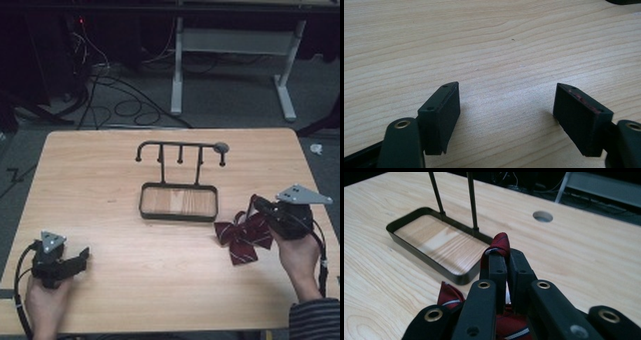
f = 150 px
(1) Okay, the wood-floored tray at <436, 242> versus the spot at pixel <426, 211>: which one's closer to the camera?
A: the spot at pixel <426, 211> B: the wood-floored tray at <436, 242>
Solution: B
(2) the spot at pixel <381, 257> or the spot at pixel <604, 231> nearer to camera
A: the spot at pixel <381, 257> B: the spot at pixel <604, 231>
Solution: A
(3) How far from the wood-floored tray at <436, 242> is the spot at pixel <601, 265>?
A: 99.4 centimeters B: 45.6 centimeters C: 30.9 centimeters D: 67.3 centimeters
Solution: C
